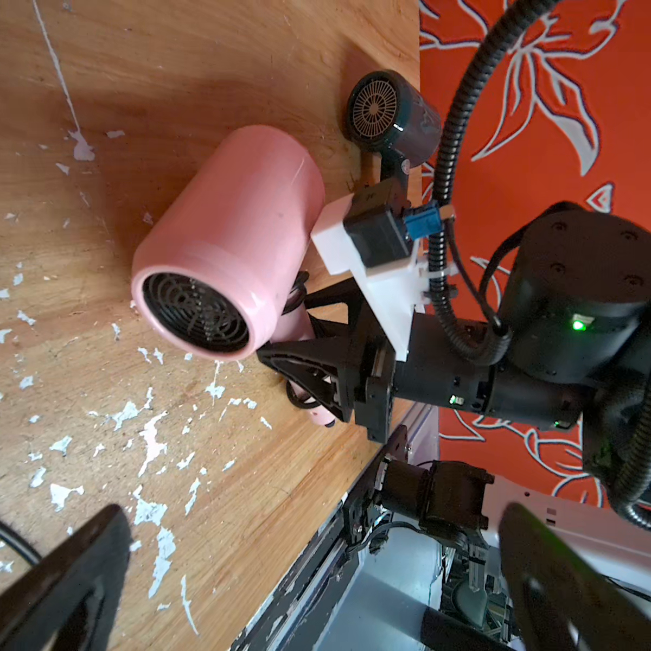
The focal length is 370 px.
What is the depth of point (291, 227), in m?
0.17
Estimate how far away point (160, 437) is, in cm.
19.4
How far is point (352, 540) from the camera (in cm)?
42.4
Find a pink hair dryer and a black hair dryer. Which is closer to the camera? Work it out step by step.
Pink hair dryer: at (216, 261), depth ≈ 14.0 cm
Black hair dryer: at (394, 125), depth ≈ 33.0 cm
Comparison: 14.0 < 33.0
Closer: pink hair dryer
